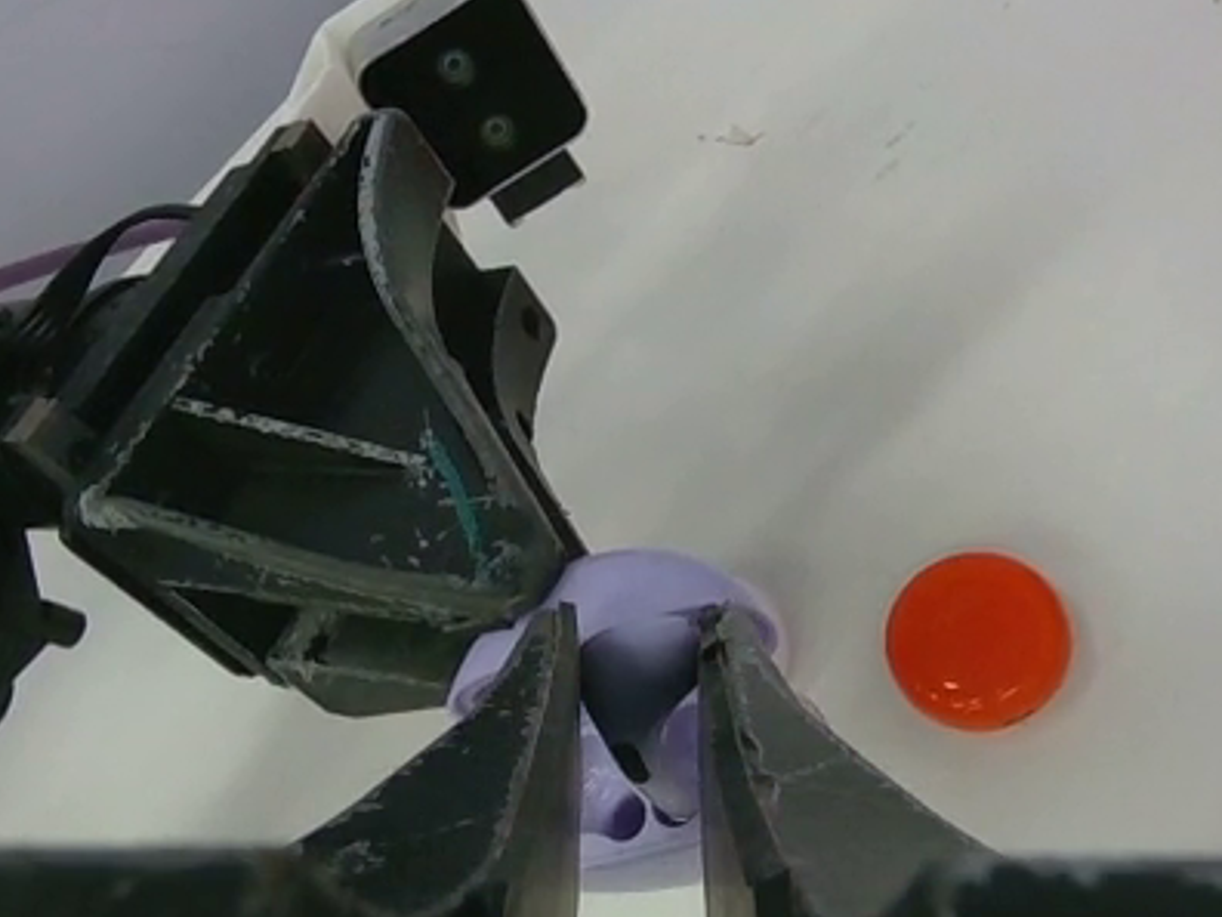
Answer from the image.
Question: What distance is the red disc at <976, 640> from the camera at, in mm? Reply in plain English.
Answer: From the lens, the red disc at <976, 640> is about 317 millimetres away.

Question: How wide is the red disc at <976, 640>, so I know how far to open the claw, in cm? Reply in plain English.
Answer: The span of the red disc at <976, 640> from edge to edge is 4.8 centimetres.

